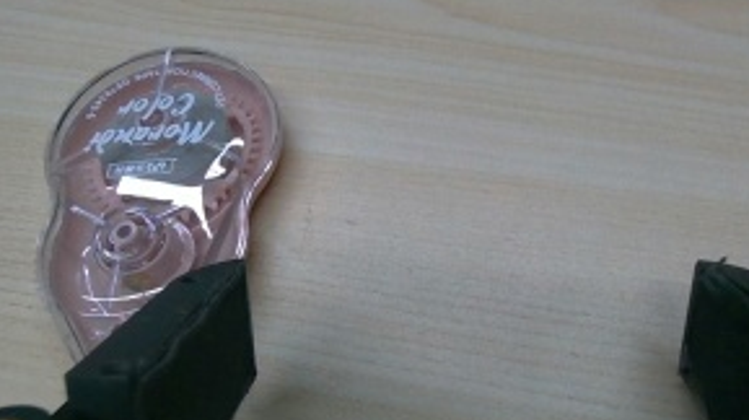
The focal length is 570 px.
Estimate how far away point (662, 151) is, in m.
0.132
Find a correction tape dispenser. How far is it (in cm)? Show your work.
Pixel: (167, 143)
Edge pixels: (42, 246), (273, 102)
Size in pixels = √((273 - 42)² + (246 - 102)²) = 272 px
True size ≈ 5.8 cm
Depth = focal length · true size / size in pixels = 570 · 5.8 / 272 = 12.2 cm
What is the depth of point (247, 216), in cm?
12.0
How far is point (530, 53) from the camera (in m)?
0.151
